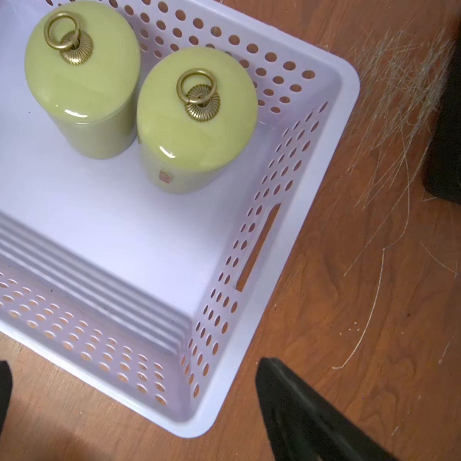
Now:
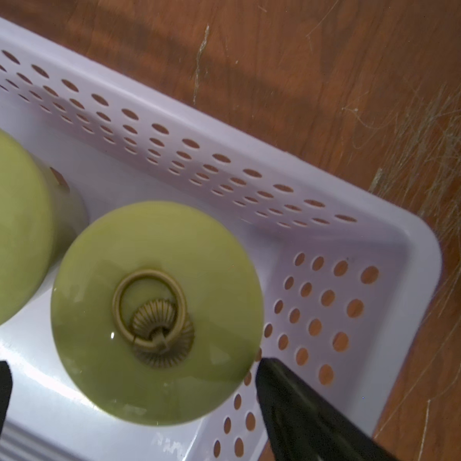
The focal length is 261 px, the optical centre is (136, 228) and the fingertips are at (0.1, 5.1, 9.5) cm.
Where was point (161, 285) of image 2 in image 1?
[205, 78]
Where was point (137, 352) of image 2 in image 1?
[188, 108]
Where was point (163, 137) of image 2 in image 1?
[199, 32]
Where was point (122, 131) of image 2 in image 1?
[171, 38]
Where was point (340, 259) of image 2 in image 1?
[309, 113]
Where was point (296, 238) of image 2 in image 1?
[283, 121]
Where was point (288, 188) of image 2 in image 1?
[274, 55]
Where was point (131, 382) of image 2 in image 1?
[183, 131]
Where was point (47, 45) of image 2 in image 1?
out of view
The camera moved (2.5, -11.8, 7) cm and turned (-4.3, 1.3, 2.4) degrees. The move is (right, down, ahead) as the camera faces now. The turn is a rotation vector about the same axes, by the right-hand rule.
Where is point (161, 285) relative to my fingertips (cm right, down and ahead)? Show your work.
In image 1: (205, 78)
Lens distortion: small, but non-square pixels can throw off triangulation
Estimated depth ≈ 8.6 cm
Right of the camera = (x - centre x) × depth / focal length = (161 - 136) × 8.6 / 261 = 0.8 cm
Down from the camera = (y - centre y) × depth / focal length = (285 - 228) × 8.6 / 261 = 1.9 cm
From the fingertips = (right, down, depth) - fingertips = (0.8, 1.9, 8.6) - (0.1, 5.1, 9.5) = (0.7, -3.2, -0.9) cm
If I closed now, would that point be between the fingertips? no
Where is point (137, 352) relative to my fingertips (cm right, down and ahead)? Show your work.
In image 1: (188, 108)
Lens distortion: small, but non-square pixels can throw off triangulation
Estimated depth ≈ 8.6 cm
Right of the camera ≈ 0.0 cm
Down from the camera ≈ 3.8 cm
From the fingertips = (right, down, depth) - fingertips = (0.0, 3.8, 8.6) - (0.1, 5.1, 9.5) = (-0.1, -1.3, -0.9) cm
If I closed now, would that point be between the fingertips? maybe
